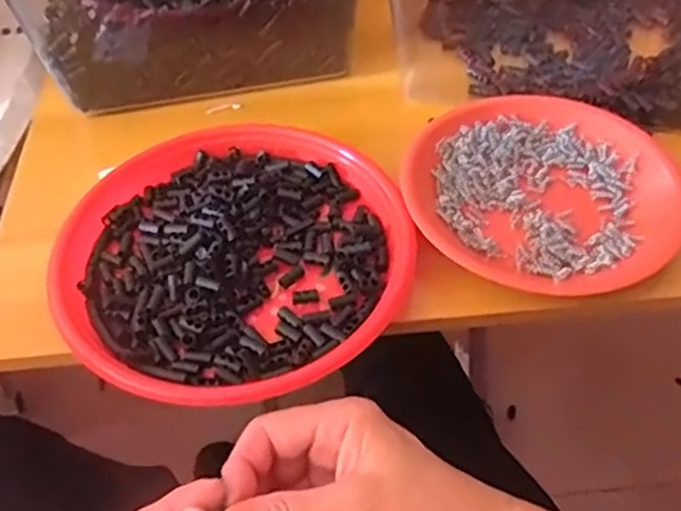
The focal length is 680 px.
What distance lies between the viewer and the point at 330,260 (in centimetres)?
47.0

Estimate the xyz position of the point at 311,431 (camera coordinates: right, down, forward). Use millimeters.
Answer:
(-13, 80, 311)

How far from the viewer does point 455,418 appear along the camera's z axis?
60.9 centimetres

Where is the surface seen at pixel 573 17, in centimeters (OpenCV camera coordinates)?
(22.0, -22.6, 65.1)

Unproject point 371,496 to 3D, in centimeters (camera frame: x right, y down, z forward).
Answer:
(1.2, 9.8, 27.8)

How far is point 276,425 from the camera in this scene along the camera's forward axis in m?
0.314

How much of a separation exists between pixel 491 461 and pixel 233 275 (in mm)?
306

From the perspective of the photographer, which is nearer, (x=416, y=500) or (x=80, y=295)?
(x=416, y=500)

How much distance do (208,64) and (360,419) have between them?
38.1 cm

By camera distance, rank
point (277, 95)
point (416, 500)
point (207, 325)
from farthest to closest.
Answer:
point (277, 95), point (207, 325), point (416, 500)

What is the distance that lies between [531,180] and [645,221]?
0.279 feet

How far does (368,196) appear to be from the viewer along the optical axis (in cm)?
50.7

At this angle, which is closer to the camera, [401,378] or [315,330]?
[315,330]

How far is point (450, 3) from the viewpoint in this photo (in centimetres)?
64.5

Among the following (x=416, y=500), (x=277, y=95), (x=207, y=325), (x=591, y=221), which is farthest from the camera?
(x=277, y=95)

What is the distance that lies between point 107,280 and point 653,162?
1.311 ft

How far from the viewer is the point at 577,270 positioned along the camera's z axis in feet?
1.525

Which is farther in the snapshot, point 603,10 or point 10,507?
point 603,10

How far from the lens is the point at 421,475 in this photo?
291mm

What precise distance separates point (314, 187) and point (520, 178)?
158mm

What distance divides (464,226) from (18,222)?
33.7 cm

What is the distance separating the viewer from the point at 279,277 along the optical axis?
46.4 centimetres

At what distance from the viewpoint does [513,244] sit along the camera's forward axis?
0.484 metres
